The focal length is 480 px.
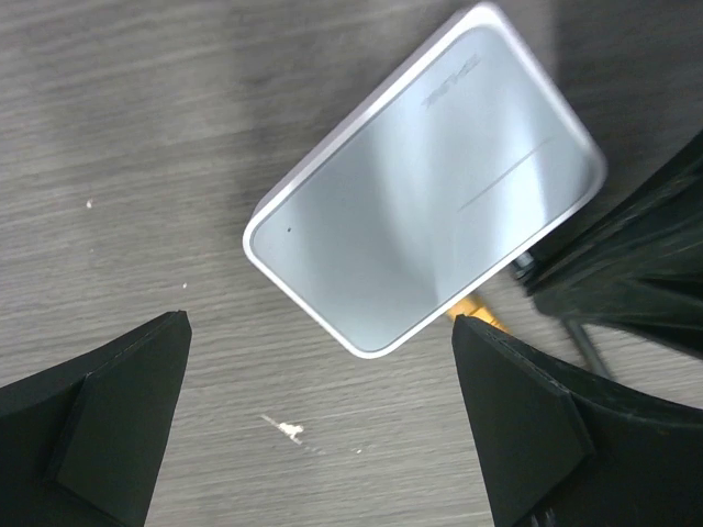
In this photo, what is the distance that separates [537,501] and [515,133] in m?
0.099

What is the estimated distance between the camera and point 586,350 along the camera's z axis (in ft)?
0.667

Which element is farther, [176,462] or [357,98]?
[176,462]

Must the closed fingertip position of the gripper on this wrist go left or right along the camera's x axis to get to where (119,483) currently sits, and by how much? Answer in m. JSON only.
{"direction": "left", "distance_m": 0.039}

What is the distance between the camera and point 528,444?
9.6cm

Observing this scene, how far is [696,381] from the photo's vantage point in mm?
213

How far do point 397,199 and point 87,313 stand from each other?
0.437 feet

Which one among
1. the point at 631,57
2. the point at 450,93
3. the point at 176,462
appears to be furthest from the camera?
the point at 176,462

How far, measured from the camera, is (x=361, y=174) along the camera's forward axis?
0.147 m

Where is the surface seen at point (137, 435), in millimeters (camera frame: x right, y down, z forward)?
(-50, 40, 107)

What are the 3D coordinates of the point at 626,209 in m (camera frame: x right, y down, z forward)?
(0.082, -0.016, 0.145)

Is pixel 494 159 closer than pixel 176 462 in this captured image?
Yes

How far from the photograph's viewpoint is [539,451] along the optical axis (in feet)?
0.299

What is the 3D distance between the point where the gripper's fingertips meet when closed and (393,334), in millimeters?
34

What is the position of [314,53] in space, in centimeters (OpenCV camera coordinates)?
(-1.2, -6.8, 15.2)

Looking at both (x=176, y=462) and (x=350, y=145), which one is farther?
(x=176, y=462)

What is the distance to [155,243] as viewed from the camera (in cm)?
17.6

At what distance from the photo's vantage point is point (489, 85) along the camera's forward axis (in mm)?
137

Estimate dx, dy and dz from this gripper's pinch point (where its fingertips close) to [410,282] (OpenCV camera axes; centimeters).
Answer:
(3.0, -1.2, 1.3)

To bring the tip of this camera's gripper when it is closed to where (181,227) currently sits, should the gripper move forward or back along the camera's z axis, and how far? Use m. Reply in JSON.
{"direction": "forward", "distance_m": 0.025}

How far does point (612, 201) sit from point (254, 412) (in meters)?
0.169

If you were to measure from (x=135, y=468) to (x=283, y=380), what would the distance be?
0.330 feet

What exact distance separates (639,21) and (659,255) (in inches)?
3.07

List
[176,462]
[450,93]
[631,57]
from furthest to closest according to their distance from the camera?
[176,462], [631,57], [450,93]

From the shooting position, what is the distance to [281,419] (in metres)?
0.213

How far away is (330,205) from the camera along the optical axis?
0.494 ft
